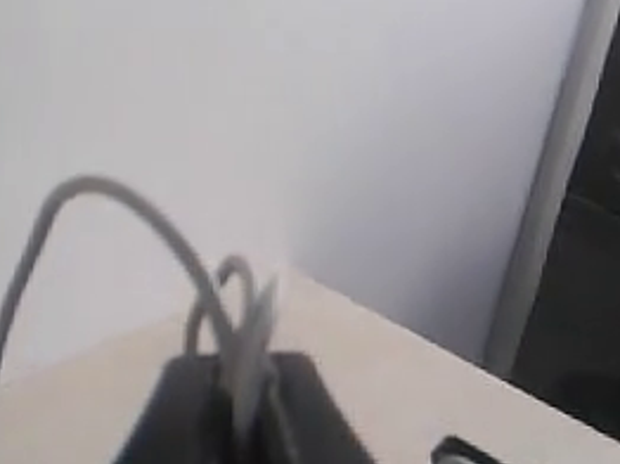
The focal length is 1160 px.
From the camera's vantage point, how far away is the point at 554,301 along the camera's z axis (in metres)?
2.951

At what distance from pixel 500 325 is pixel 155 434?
5.167 feet

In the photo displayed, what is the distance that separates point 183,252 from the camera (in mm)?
941

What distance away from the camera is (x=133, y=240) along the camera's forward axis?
90.8cm

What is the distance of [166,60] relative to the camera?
0.853 metres

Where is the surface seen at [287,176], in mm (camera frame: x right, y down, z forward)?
(-20, -50, 1057)

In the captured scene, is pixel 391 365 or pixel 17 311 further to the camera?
pixel 391 365

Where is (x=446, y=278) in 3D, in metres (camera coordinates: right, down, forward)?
(0.166, 0.055, 1.454)

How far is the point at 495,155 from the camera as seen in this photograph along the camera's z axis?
1426 mm

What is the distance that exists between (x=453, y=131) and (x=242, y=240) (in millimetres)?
361

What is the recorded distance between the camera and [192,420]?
3.93 inches

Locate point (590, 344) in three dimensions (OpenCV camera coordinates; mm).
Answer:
(641, 253, 2781)

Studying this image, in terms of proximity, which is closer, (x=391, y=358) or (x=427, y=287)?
(x=391, y=358)

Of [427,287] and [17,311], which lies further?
[427,287]

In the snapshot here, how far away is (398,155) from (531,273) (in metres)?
0.465

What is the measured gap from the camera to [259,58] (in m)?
0.946

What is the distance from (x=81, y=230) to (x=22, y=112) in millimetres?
128

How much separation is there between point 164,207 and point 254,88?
0.125 m

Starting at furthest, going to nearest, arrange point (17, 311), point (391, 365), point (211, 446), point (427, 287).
point (427, 287), point (391, 365), point (17, 311), point (211, 446)

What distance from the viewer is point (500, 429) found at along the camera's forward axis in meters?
0.947

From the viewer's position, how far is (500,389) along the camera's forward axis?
100.6 cm

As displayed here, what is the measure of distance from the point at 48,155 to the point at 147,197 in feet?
0.392

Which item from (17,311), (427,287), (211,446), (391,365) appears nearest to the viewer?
(211,446)
